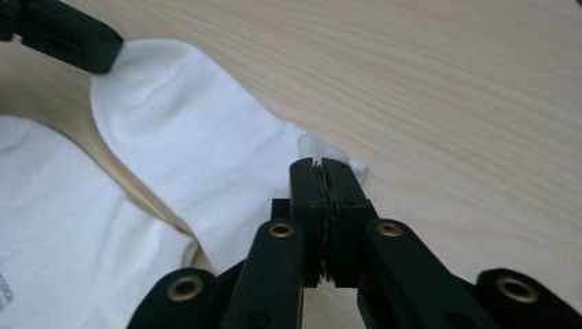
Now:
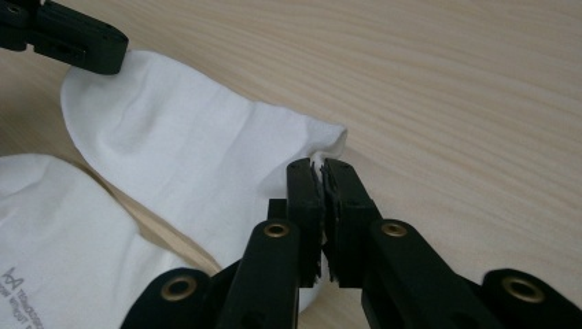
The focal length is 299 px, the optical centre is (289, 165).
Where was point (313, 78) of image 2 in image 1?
[309, 68]
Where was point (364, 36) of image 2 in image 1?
[358, 34]
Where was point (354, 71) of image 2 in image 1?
[348, 65]
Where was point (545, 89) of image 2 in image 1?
[519, 93]
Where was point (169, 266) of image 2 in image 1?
[159, 235]
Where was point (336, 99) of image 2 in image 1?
[331, 87]
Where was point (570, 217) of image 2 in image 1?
[541, 201]
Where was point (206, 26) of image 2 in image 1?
[204, 13]
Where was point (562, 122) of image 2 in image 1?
[533, 121]
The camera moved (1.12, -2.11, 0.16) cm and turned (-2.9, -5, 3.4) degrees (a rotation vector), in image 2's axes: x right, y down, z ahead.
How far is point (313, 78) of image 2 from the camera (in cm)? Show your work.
Same point in image 1: (309, 68)
Lens distortion: small
With the camera's turn undone = (309, 68) rotated by (2.9, 5, -3.4) degrees = (330, 48)
Parallax in y = 48 - 78 = -30 px
Pixels from centre = 48 - 165 = -117 px
Depth = (focal length × move down - pixels from centre × move ahead) / parallax = (299 × (-2.11) - (-117) × 0.16) / (-30) = (-630.89 - (-18.72)) / (-30) = -612.17 / (-30) = 20.4 cm
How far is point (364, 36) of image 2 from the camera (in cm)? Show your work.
Same point in image 1: (358, 34)
Lens distortion: small
With the camera's turn undone = (358, 34) rotated by (2.9, 5, -3.4) degrees = (379, 7)
Parallax in y = 7 - 36 = -29 px
Pixels from centre = 7 - 165 = -158 px
Depth = (focal length × move down - pixels from centre × move ahead) / parallax = (299 × (-2.11) - (-158) × 0.16) / (-29) = (-630.89 - (-25.28)) / (-29) = -605.61 / (-29) = 20.9 cm
